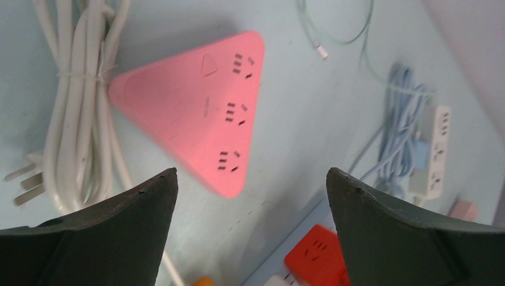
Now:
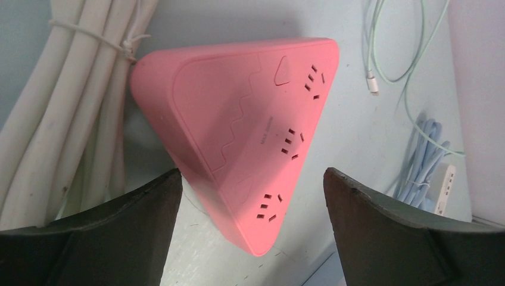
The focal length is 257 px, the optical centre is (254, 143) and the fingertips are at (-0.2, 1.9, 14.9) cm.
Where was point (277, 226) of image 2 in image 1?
[242, 175]
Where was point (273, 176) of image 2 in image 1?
[224, 138]
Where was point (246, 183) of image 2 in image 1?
[200, 145]
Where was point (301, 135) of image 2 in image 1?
[242, 106]
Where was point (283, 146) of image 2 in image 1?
[226, 116]
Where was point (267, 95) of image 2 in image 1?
[198, 84]
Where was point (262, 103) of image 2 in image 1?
[196, 91]
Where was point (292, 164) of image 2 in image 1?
[240, 128]
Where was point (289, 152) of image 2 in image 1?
[234, 120]
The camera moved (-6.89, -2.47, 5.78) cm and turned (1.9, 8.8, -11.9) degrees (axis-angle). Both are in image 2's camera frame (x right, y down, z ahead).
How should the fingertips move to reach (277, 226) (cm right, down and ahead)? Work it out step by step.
Match in image 1: (242, 175)
Lens distortion: small
Corrected for the turn = (242, 175) rotated by (-1.9, -8.8, 11.9) degrees = (194, 177)
Parallax in x = 194 - 277 = -83 px
Pixels from centre = 194 - 254 = -60 px
Depth = (focal length × move right - pixels from centre × move ahead) / parallax = (257 × (-6.89) - (-60) × 5.78) / (-83) = (-1770.73 - (-346.8)) / (-83) = -1423.93 / (-83) = 17.2 cm
Right of the camera = (x - centre x) × depth / focal length = (277 - 254) × 17.2 / 257 = 1.5 cm
Down from the camera = (y - centre y) × depth / focal length = (226 - 143) × 17.2 / 257 = 5.6 cm
Offset = (right, down, depth) - fingertips = (1.5, 5.6, 17.2) - (-0.2, 1.9, 14.9) = (1.7, 3.7, 2.3) cm
Between the fingers? no
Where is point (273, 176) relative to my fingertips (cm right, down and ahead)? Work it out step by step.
Match in image 1: (224, 138)
Lens distortion: small
Corrected for the turn = (224, 138) rotated by (-1.9, -8.8, 11.9) degrees = (184, 136)
Parallax in x = 184 - 273 = -89 px
Pixels from centre = 184 - 254 = -70 px
Depth = (focal length × move right - pixels from centre × move ahead) / parallax = (257 × (-6.89) - (-70) × 5.78) / (-89) = (-1770.73 - (-404.6)) / (-89) = -1366.13 / (-89) = 15.3 cm
Right of the camera = (x - centre x) × depth / focal length = (273 - 254) × 15.3 / 257 = 1.1 cm
Down from the camera = (y - centre y) × depth / focal length = (176 - 143) × 15.3 / 257 = 2.0 cm
Offset = (right, down, depth) - fingertips = (1.1, 2.0, 15.3) - (-0.2, 1.9, 14.9) = (1.3, 0.1, 0.4) cm
Between the fingers? yes
